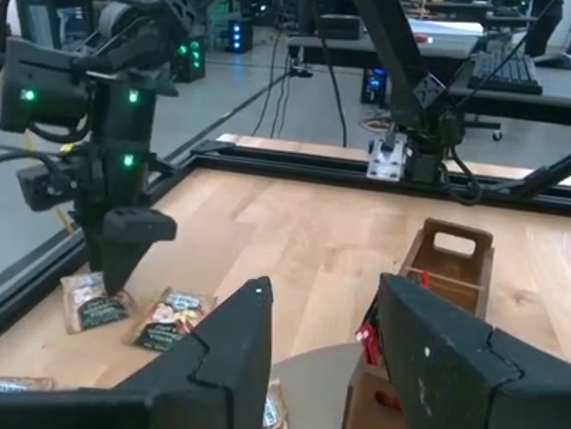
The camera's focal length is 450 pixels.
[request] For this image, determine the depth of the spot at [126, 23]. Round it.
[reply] Its depth is about 40 cm.
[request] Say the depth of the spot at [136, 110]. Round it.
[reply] Estimated at 41 cm.
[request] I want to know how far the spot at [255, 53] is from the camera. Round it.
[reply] Close to 591 cm.
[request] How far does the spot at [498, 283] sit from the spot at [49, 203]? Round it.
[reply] Estimated: 46 cm.
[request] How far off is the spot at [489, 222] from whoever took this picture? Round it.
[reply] Its depth is about 62 cm.
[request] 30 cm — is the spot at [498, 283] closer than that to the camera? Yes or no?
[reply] No
